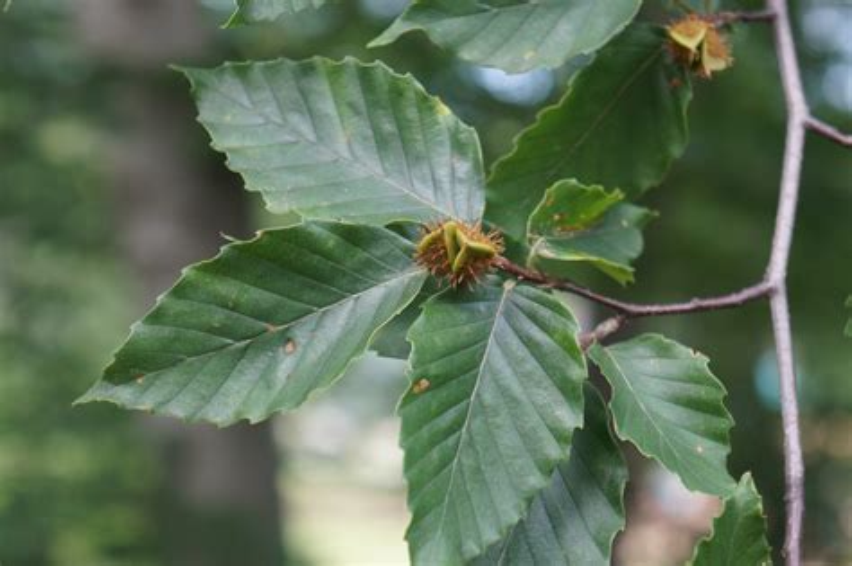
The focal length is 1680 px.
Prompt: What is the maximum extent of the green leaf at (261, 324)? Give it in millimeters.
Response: About 91 mm

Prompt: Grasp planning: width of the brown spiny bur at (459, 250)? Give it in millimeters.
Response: About 21 mm

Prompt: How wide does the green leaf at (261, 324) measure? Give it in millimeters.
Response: About 43 mm

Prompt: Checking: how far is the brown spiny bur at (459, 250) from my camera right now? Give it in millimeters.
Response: About 421 mm

